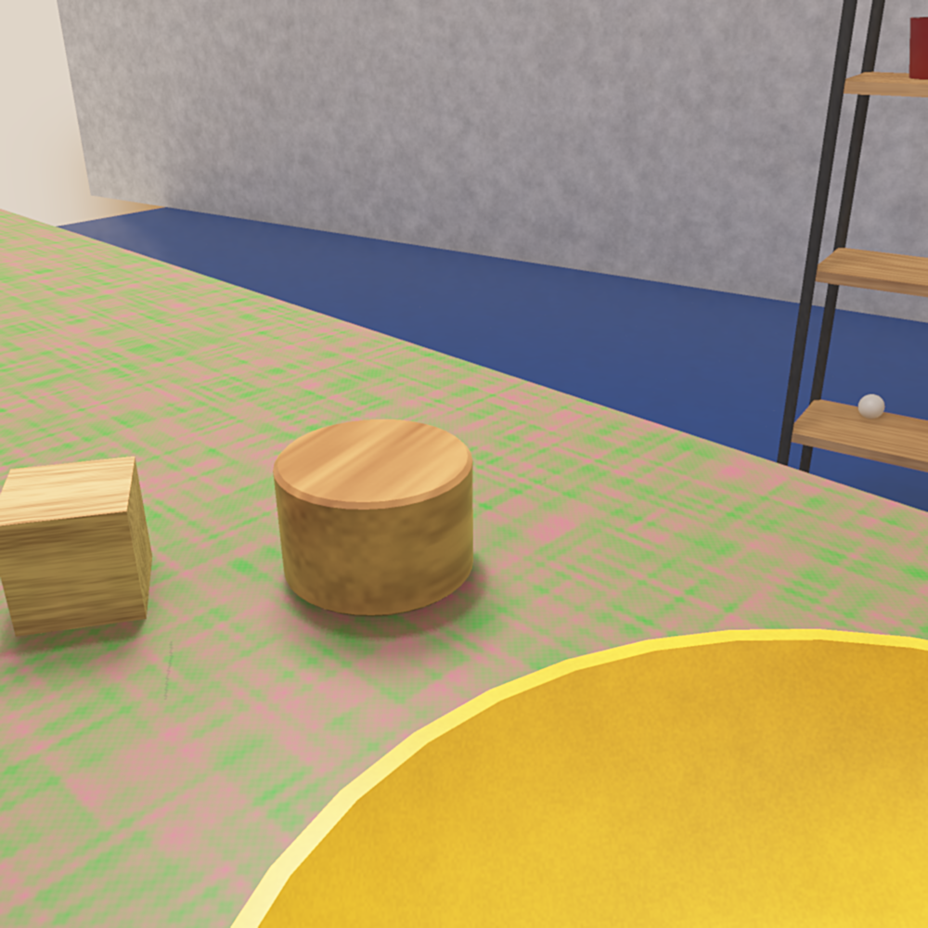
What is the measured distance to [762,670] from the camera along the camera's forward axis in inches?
6.58

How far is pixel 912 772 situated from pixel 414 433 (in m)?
0.15

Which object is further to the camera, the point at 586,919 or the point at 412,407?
the point at 412,407

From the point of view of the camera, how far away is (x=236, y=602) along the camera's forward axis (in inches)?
10.04

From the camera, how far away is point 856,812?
16.2 centimetres

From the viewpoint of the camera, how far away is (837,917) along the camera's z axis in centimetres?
15.6

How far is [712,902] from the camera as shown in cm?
15.7

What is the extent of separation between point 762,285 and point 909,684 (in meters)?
3.43

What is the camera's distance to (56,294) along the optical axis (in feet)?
1.67

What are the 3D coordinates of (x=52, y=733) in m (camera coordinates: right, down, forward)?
(-0.088, 0.058, 0.211)

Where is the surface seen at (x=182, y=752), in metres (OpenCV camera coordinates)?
(-0.059, 0.060, 0.206)

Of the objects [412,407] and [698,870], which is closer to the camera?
[698,870]

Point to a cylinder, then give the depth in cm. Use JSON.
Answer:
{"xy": [375, 516], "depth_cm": 23.5}

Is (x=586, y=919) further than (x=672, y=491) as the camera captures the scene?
No

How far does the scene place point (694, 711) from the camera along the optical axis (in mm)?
166

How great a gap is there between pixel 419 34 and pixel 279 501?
3882mm

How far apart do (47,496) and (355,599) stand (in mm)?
80

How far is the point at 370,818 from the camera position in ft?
0.45
